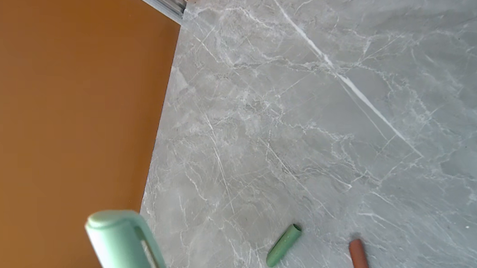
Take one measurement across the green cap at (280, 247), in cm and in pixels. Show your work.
True size ≈ 5.9 cm
Edge pixels: (267, 264), (298, 226)
Size in the image = √((298 − 267)² + (264 − 226)²) = 49 px
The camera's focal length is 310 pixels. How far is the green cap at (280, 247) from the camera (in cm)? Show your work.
Distance from the camera = focal length × true size / size in the image = 310 × 5.9 / 49 = 37.3 cm
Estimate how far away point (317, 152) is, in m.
0.365
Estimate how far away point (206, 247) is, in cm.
47.2
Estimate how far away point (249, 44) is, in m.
0.508
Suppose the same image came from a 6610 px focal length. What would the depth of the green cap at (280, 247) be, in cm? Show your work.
Distance from the camera = focal length × true size / size in the image = 6610 × 5.9 / 49 = 795.9 cm
